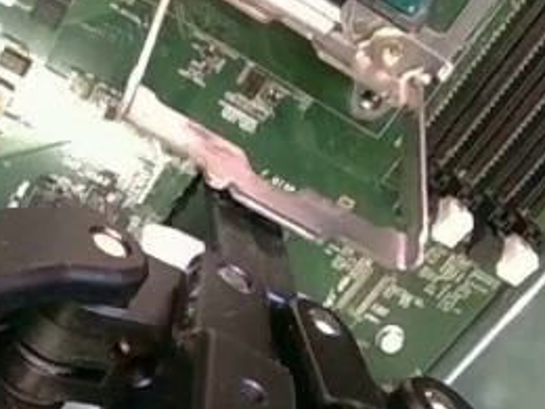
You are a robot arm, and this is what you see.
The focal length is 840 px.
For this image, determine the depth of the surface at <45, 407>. 104 mm
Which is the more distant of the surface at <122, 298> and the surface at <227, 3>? the surface at <227, 3>
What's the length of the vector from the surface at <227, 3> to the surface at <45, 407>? 114 mm
